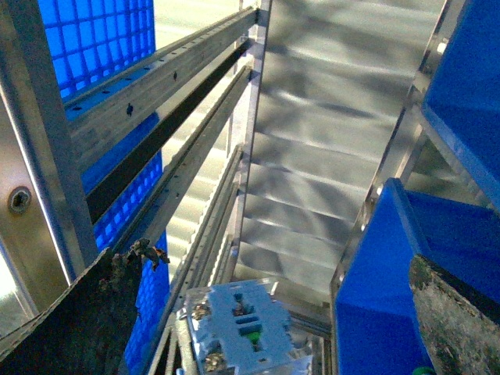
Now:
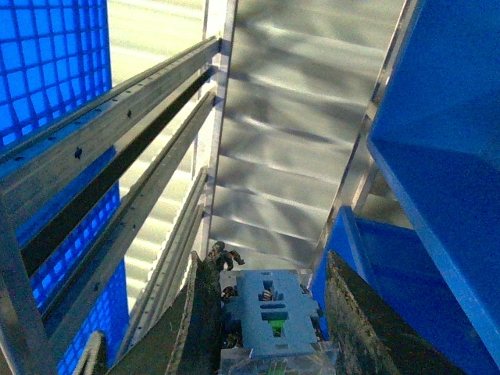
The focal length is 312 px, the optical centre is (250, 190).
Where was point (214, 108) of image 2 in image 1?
[250, 83]
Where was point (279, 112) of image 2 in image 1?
[317, 86]
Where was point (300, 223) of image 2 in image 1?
[336, 203]
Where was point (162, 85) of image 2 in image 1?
[204, 50]
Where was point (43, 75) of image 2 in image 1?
[94, 31]
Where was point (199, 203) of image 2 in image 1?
[234, 181]
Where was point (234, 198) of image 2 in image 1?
[269, 176]
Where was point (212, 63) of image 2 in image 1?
[249, 36]
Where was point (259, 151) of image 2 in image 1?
[296, 128]
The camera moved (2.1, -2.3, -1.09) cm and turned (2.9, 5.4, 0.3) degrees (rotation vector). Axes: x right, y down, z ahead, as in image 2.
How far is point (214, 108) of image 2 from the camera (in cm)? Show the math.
Match in image 1: (250, 83)
Lens distortion: small
Corrected for the turn = (250, 83) rotated by (-2.9, -5.4, -0.3) degrees = (220, 100)
Parallax in y = 100 − 108 = -8 px, too small to triangulate
Depth ≈ 95.1 cm
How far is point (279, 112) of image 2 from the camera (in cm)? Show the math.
Match in image 1: (317, 86)
Lens distortion: small
Corrected for the turn = (317, 86) rotated by (-2.9, -5.4, -0.3) degrees = (285, 104)
Parallax in y = 104 − 112 = -8 px, too small to triangulate
Depth ≈ 99.4 cm
